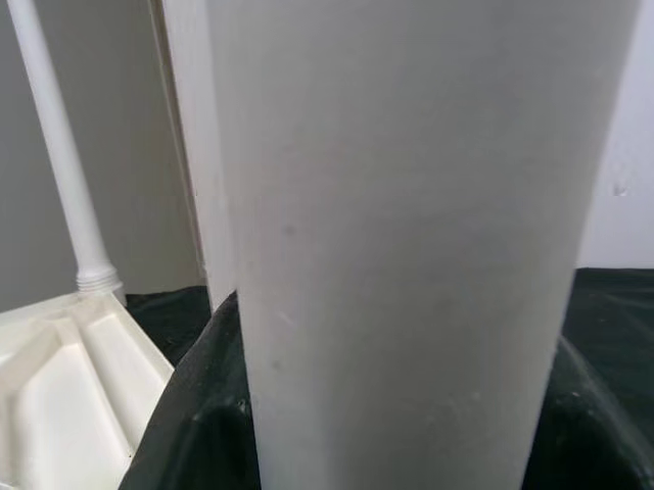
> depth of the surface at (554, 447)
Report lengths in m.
0.061 meters.
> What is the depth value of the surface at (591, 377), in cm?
6.2 centimeters.
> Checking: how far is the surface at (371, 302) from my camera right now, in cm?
5.5 centimeters.
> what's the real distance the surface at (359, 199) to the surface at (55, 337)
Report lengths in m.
0.519 meters.
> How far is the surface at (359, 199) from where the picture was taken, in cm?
5.1 centimeters.
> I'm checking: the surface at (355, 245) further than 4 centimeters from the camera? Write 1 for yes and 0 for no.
1
